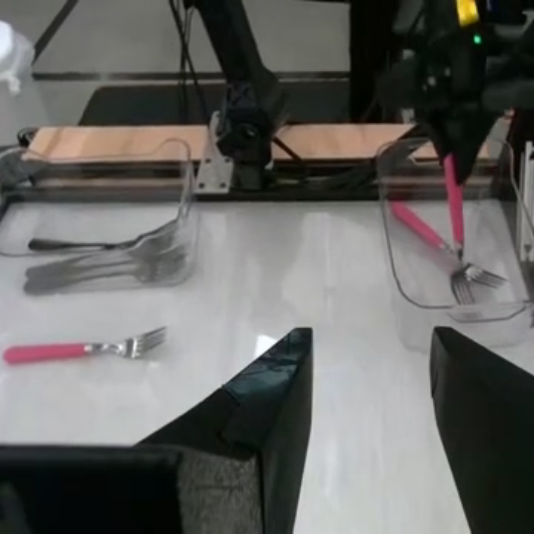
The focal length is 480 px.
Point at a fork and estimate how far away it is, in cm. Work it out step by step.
Location: (131, 349)
Opposite edges: (5, 361), (164, 340)
Size in pixels = √((164 - 5)² + (361 - 340)²) = 160 px
Real size ≈ 17.9 cm
Depth = focal length × real size / size in pixels = 480 × 17.9 / 160 = 53.7 cm
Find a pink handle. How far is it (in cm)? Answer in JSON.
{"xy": [34, 353], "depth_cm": 54.3}
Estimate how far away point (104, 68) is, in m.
2.528
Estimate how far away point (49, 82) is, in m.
2.462
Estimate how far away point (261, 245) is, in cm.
64.8
